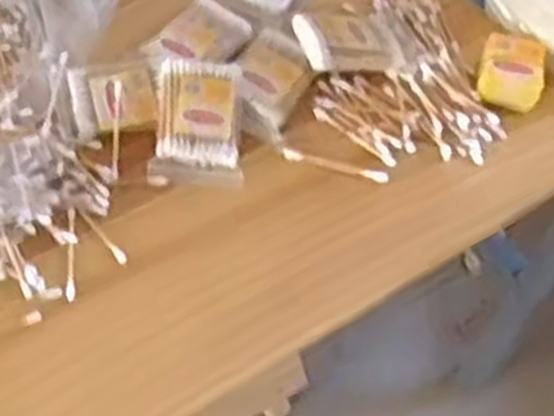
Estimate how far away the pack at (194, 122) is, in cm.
71.3
